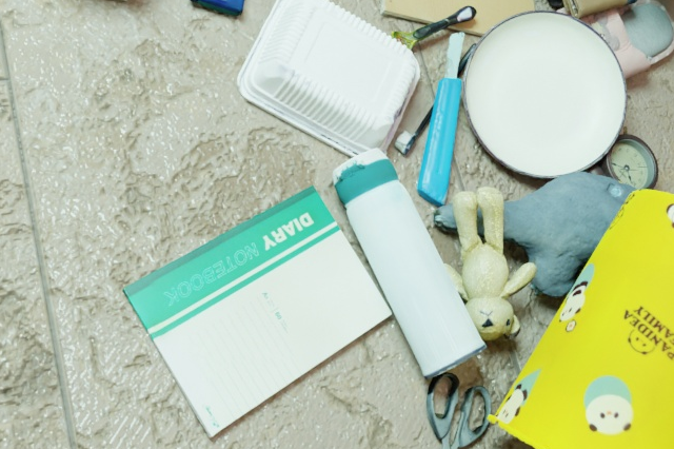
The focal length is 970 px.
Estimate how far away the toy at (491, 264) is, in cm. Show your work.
Edges: (456, 193), (518, 333)
Physical size parallel to the image plane ≈ 15.3 cm
Apparent size = √((518 − 456)² + (333 − 193)²) = 153 px
Depth = focal length × physical size ÷ apparent size = 970 × 15.3 ÷ 153 = 97.0 cm
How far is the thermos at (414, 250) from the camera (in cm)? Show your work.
Edges: (353, 157), (456, 366)
Physical size parallel to the image plane ≈ 22.8 cm
Apparent size = √((456 − 353)² + (366 − 157)²) = 233 px
Depth = focal length × physical size ÷ apparent size = 970 × 22.8 ÷ 233 = 94.9 cm
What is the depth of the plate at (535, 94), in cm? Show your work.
Edges: (544, 10), (544, 178)
Physical size parallel to the image plane ≈ 19.2 cm
Apparent size = 178 − 10 = 168 px
Depth = focal length × physical size ÷ apparent size = 970 × 19.2 ÷ 168 = 110.9 cm
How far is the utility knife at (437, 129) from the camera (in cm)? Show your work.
Edges: (458, 31), (430, 203)
Physical size parallel to the image plane ≈ 18.9 cm
Apparent size = √((458 − 430)² + (203 − 31)²) = 174 px
Depth = focal length × physical size ÷ apparent size = 970 × 18.9 ÷ 174 = 105.4 cm
